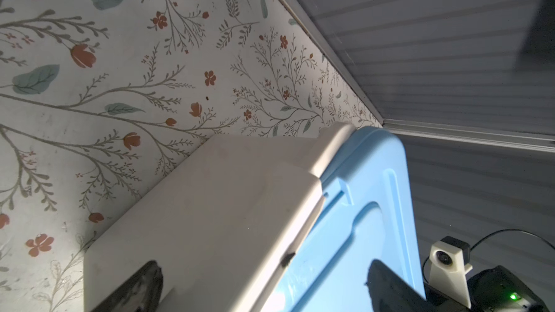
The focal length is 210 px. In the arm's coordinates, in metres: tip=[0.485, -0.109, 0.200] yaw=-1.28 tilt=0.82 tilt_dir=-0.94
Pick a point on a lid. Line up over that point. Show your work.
Lid: at (376, 173)
Where the gripper would land: (262, 274)
Gap right in the picture ≈ 0.076 m
Gap up in the picture ≈ 0.033 m
Picture right, in the arm's axes = (cos(yaw), sin(yaw)) = (cos(-1.28), sin(-1.28)) = (0.287, -0.958)
Picture up, in the arm's axes = (-sin(yaw), cos(yaw)) = (0.958, 0.287)
Move = gap right × picture right + gap up × picture up = 0.076 × (0.287, -0.958) + 0.033 × (0.958, 0.287) = (0.053, -0.063) m
Target = tip + move = (0.485, -0.109) + (0.053, -0.063) = (0.538, -0.172) m
Length of the move = √(0.053² + (-0.063)²) = 0.082 m
Lined up to begin with (within 0.02 m)? 0.082 ≥ 0.02, so no
